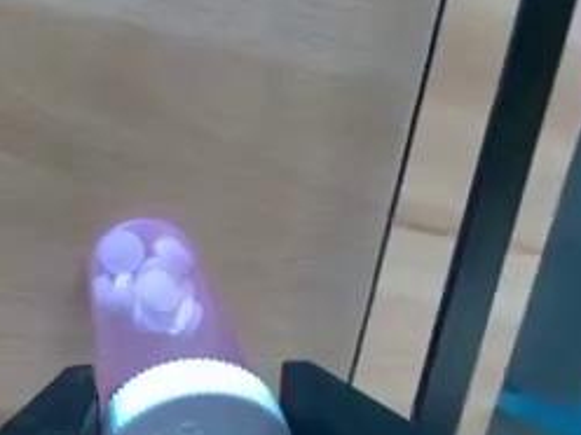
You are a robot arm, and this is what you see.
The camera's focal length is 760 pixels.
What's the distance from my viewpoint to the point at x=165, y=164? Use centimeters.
15.4
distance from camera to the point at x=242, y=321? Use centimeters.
16.8
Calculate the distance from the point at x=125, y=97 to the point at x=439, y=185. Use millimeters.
78
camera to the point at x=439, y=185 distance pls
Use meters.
0.186
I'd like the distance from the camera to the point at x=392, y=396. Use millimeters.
189
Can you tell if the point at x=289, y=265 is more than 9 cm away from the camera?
Yes
